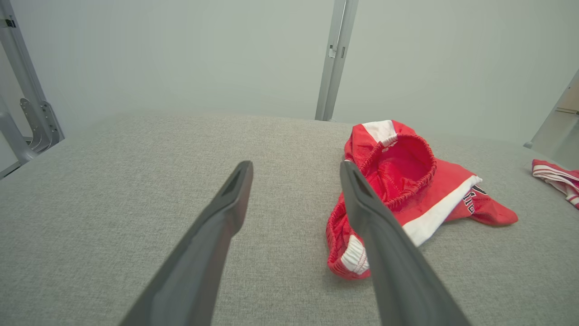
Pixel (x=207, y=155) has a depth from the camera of 32.7 centimetres.
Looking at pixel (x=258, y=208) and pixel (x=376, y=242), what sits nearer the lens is pixel (x=376, y=242).
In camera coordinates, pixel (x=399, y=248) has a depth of 6.3 centimetres.
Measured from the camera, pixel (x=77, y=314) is 15.6 centimetres away.
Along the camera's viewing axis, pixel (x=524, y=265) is 22.8 centimetres out.
